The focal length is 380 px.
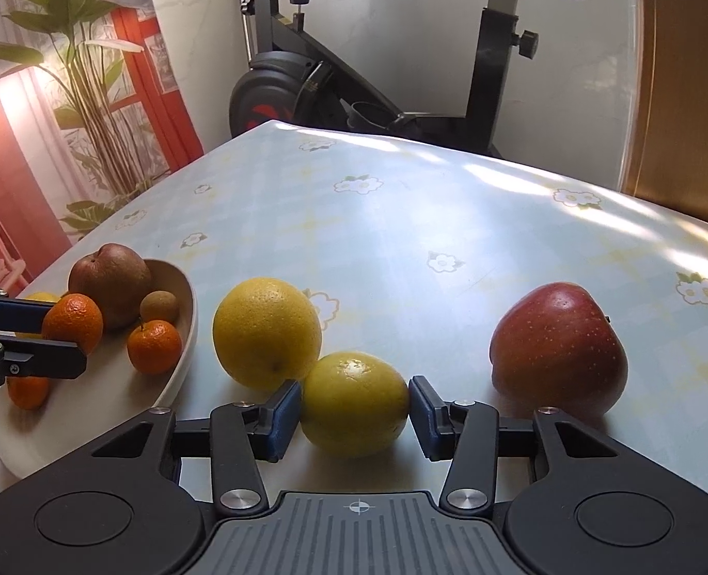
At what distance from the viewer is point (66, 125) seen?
556mm

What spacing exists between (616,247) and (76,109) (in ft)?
2.886

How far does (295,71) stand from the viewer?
0.838 m

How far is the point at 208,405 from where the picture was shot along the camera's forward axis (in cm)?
20.1

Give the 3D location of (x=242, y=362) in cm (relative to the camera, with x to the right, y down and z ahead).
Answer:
(-5.2, 3.5, 17.3)

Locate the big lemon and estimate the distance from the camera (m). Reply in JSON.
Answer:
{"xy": [267, 333], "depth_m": 0.170}

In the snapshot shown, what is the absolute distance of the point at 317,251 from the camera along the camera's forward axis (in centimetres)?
28.8

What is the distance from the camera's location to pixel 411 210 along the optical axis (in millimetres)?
308

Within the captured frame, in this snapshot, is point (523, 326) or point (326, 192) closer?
point (523, 326)

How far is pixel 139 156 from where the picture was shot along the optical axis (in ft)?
2.357

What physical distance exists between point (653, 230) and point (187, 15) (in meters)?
1.298

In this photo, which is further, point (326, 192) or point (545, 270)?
point (326, 192)

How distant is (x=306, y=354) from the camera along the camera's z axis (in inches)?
7.04

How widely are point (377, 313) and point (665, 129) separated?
0.324 metres

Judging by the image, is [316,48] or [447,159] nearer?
[447,159]

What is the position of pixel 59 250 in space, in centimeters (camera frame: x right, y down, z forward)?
(-61.7, -8.2, 63.1)

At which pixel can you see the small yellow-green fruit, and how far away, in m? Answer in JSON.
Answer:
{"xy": [355, 408], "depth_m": 0.125}

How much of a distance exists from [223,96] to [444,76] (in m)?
0.716

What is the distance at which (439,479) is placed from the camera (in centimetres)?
15.0
